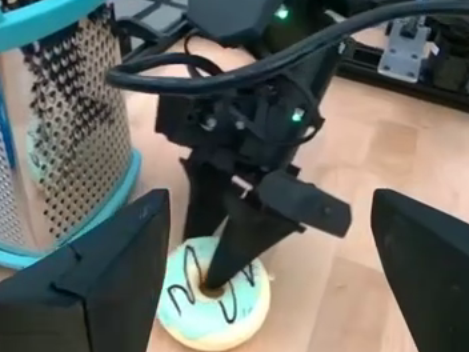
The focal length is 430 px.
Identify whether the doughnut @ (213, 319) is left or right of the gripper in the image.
left

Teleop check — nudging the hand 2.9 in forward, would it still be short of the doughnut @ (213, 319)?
yes

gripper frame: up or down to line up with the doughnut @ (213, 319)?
down

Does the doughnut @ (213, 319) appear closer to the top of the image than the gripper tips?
no

